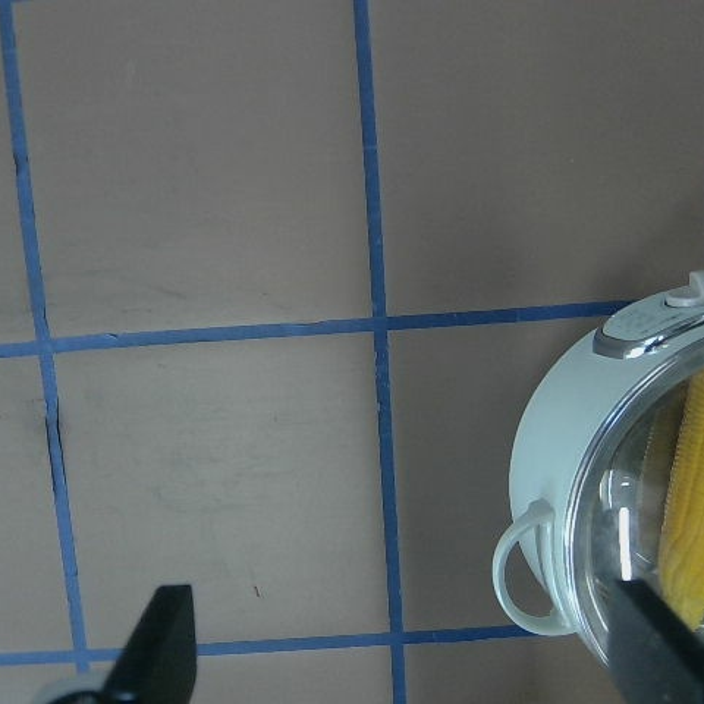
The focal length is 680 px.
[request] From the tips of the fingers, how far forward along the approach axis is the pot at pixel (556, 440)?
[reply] 22.3 cm forward.
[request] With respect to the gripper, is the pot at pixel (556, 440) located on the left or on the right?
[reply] Right!
